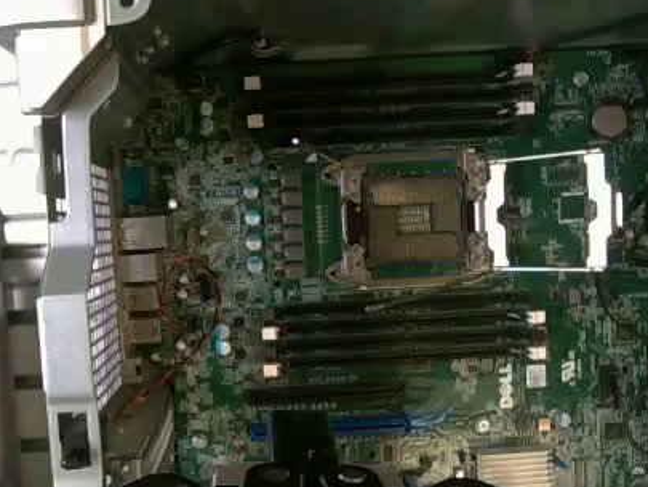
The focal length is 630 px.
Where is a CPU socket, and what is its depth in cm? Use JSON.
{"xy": [405, 201], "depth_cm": 35.4}
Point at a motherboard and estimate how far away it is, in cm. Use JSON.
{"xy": [373, 241], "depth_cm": 35.5}
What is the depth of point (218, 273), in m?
0.36
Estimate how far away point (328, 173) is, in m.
0.35
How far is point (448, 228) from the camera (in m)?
0.35
